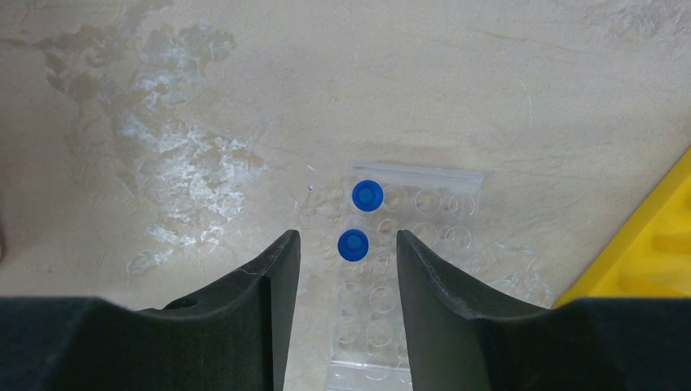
Query: Given the spot at pixel (495, 339) and the spot at pixel (662, 151), return the one closer to the camera. Use a full sentence.
Result: The spot at pixel (495, 339) and the spot at pixel (662, 151) differ in depth, and the closer of them is the spot at pixel (495, 339).
Query: Camera-to-spot at pixel (237, 252) range? In meters, please. Use a full sentence.
Result: The camera sees the spot at pixel (237, 252) at a depth of 0.230 m.
Query: Which would the camera see as farther away: the spot at pixel (253, 361) or the spot at pixel (331, 292)? Use a full sentence.
Result: Seen from the camera, of the spot at pixel (253, 361) and the spot at pixel (331, 292) the further one is the spot at pixel (331, 292).
Query: Need depth of the spot at pixel (459, 90) from the camera. In meters, please. Use a full sentence.
Result: From the lens, the spot at pixel (459, 90) is about 0.231 m away.
Query: Let me check the distance from the spot at pixel (662, 151) to the spot at pixel (237, 252). In meters, please. Use a full sentence.
Result: The distance separating the spot at pixel (662, 151) and the spot at pixel (237, 252) is roughly 0.286 m.
Query: How far would I have to move to get from the spot at pixel (39, 65) to the spot at pixel (459, 90) in a straight line? In meters, please. Use a full sentence.
Result: The direct distance between the spot at pixel (39, 65) and the spot at pixel (459, 90) works out to 0.279 m.
